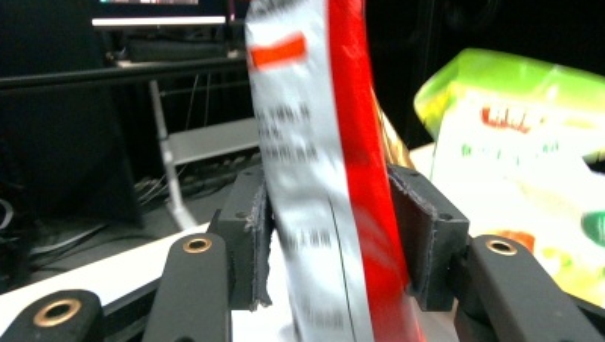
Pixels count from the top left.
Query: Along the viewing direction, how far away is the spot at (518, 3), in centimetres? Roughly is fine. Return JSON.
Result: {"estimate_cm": 117}
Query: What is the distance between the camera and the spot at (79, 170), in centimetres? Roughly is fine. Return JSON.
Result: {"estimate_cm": 125}
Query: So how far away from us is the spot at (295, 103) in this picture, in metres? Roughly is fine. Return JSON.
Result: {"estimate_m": 0.09}
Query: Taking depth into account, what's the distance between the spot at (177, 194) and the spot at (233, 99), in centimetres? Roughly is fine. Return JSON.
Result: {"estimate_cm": 56}
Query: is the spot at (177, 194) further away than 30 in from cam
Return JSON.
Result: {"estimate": true}
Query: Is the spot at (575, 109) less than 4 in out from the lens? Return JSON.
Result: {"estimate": false}
